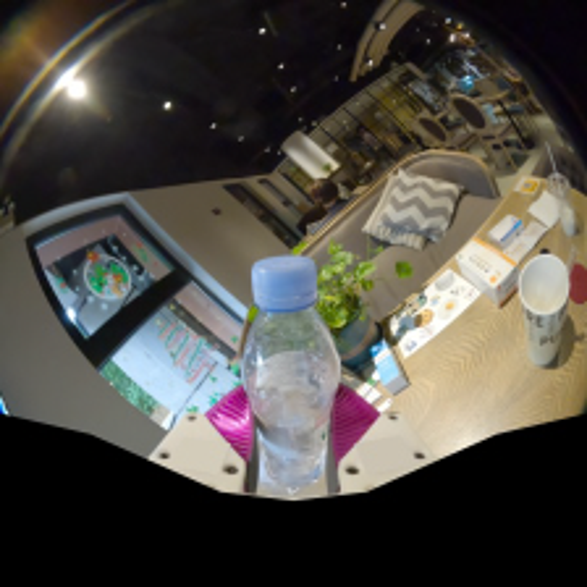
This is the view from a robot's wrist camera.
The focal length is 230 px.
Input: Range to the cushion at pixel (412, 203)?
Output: roughly 102 cm
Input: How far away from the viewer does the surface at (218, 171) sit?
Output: roughly 330 cm
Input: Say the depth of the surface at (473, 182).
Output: roughly 81 cm
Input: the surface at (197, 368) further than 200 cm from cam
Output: no
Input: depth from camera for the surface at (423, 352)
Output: roughly 38 cm
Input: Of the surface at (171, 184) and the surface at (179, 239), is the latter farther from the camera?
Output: no
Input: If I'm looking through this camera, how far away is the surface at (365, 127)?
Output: roughly 468 cm
